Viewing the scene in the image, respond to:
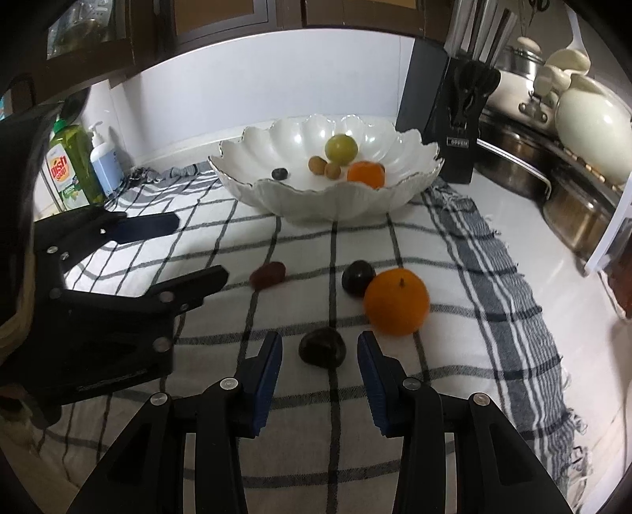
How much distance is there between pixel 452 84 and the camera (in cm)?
20.5

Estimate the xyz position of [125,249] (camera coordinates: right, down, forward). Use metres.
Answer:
(-0.263, -0.031, 0.251)

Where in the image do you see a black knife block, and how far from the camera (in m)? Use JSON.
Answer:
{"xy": [460, 119], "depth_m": 0.250}

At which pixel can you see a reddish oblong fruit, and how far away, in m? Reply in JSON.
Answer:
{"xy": [268, 275], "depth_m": 0.192}

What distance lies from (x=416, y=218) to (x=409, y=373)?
0.177 meters

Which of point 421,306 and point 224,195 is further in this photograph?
point 224,195

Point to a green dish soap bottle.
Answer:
[73,166]

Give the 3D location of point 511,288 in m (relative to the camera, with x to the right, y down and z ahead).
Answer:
(0.181, 0.016, 0.177)

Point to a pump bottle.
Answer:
[105, 160]

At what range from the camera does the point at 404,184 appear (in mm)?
184

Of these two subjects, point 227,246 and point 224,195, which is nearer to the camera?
point 227,246

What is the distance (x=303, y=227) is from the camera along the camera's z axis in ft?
0.822

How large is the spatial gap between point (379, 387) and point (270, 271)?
5.34 inches

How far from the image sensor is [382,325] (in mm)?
152

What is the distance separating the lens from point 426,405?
0.212 ft

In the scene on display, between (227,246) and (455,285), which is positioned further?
(227,246)

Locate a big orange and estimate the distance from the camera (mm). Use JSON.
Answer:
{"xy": [396, 301], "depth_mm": 145}

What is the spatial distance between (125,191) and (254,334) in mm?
457

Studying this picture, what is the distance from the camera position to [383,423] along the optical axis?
69 millimetres

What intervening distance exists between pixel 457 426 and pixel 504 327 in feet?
0.460

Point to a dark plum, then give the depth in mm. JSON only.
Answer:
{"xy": [358, 278], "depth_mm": 177}

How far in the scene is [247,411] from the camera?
68 mm

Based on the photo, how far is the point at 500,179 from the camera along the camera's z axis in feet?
1.071
